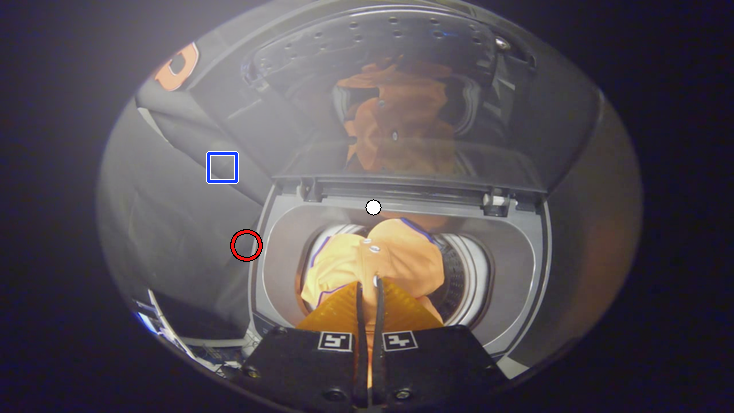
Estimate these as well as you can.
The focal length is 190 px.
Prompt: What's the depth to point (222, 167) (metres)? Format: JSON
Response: {"estimate_m": 0.634}

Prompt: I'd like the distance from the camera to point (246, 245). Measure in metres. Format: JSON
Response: {"estimate_m": 0.959}

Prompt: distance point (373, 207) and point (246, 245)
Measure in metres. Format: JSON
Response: {"estimate_m": 1.141}

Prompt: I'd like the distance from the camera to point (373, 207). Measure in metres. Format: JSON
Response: {"estimate_m": 0.199}

